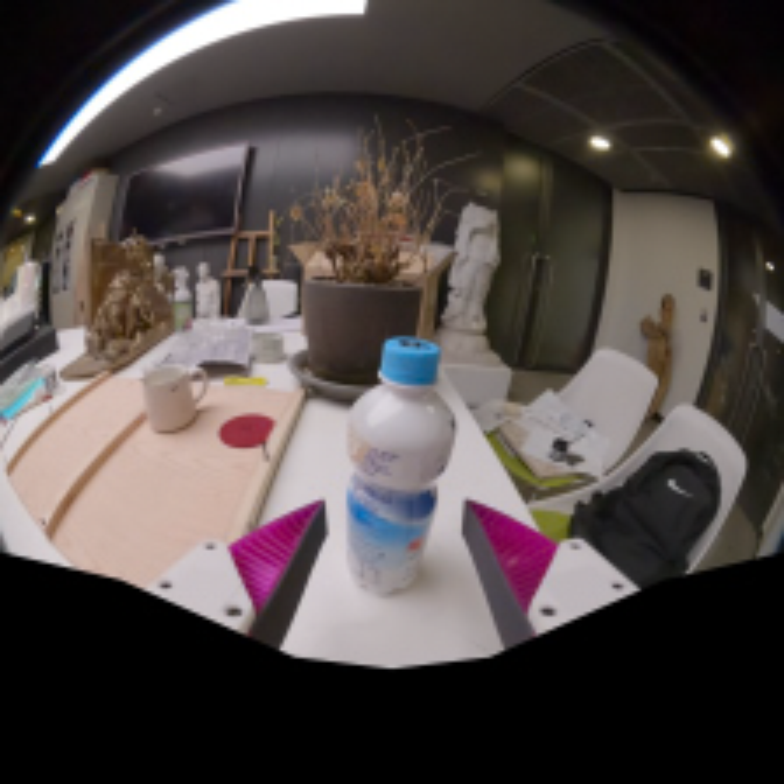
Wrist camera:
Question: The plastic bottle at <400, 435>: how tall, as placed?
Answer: ~20.4 centimetres

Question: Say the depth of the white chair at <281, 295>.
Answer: ~178.2 centimetres

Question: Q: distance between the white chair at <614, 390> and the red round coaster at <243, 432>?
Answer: ~120.4 centimetres

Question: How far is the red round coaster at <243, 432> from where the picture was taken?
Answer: ~40.6 centimetres

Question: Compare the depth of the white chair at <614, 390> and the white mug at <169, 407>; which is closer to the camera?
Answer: the white mug

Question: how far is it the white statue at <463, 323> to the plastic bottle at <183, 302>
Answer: ~195.5 centimetres

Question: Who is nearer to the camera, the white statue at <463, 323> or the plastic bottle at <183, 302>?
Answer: the plastic bottle

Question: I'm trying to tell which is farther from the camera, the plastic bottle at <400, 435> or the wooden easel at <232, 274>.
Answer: the wooden easel

